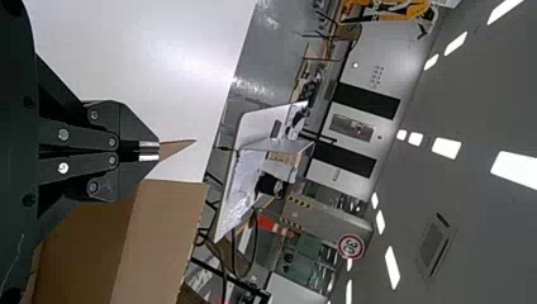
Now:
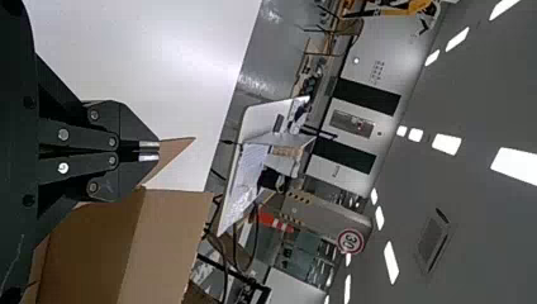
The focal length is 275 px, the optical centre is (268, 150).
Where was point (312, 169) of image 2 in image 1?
[312, 173]
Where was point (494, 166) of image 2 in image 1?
[494, 170]
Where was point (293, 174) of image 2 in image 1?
[291, 179]
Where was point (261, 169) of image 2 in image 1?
[259, 174]
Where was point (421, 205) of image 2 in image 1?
[421, 210]
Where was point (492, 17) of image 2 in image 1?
[489, 21]
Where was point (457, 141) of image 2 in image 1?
[457, 145]
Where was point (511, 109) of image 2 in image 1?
[509, 113]
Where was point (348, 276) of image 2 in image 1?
[350, 281]
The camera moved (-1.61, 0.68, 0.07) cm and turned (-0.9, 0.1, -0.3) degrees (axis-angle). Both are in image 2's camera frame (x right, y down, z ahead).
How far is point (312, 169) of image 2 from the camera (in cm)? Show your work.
In image 1: (312, 173)
Lens distortion: small
Without the rotation = (312, 173) rotated by (0.9, -0.1, 0.3) degrees = (311, 169)
Parallax in x = 311 − 312 = -1 px, too small to triangulate
Depth ≈ 1022.1 cm
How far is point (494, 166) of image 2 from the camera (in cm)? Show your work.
In image 1: (494, 170)
Lens distortion: small
Without the rotation = (494, 170) rotated by (0.9, -0.1, 0.3) degrees = (493, 167)
Parallax in x = 493 − 494 = -1 px, too small to triangulate
Depth ≈ 298.2 cm
